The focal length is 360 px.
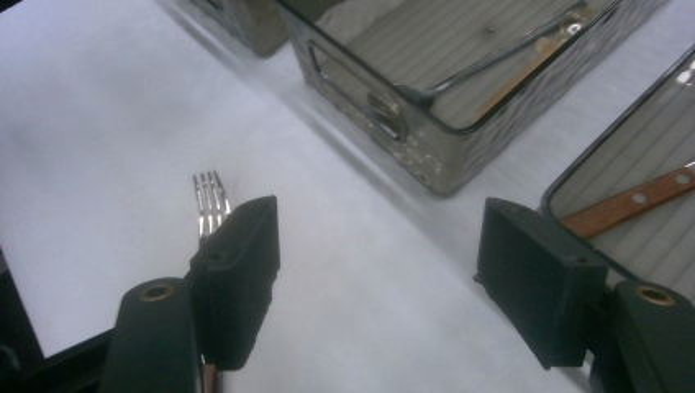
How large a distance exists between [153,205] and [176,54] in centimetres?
14.6

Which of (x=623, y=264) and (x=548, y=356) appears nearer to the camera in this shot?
(x=548, y=356)

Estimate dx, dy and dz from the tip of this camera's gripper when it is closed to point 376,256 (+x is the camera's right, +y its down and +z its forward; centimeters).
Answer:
(0.9, 3.0, 10.4)

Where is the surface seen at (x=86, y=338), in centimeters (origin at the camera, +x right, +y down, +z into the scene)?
(-16.3, 8.9, 22.1)

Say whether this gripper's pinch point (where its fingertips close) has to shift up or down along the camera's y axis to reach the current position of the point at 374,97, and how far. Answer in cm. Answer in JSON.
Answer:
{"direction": "up", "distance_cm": 6.1}

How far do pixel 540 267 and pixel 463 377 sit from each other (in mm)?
137

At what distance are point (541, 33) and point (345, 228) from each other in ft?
0.674

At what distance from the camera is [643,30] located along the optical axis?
0.832 ft

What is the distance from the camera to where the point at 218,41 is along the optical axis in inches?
12.31

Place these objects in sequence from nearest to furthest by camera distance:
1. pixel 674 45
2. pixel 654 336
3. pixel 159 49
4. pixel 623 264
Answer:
pixel 654 336 < pixel 623 264 < pixel 674 45 < pixel 159 49

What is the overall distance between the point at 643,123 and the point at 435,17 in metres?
0.165

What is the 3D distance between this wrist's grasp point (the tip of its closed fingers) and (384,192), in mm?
121

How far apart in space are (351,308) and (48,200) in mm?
246

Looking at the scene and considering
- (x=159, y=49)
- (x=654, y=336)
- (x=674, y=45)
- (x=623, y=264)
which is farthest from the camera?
(x=159, y=49)

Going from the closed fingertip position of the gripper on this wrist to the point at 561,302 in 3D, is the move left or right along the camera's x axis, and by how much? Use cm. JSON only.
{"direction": "right", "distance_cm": 3.2}

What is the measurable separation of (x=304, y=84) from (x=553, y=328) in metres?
0.250

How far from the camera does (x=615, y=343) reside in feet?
0.200

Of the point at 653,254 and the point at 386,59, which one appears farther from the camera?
the point at 386,59

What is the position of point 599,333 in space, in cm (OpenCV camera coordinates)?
(4.8, 2.6, 6.7)

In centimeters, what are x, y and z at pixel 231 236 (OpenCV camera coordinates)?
(-2.5, 0.9, 7.7)

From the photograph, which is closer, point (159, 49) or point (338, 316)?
point (338, 316)

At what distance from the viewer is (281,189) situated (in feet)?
0.801

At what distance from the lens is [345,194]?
236mm

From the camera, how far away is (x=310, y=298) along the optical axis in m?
0.211

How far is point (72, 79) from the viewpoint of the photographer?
0.320 metres

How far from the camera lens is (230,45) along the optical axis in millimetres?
310

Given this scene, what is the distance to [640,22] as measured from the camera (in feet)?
0.800
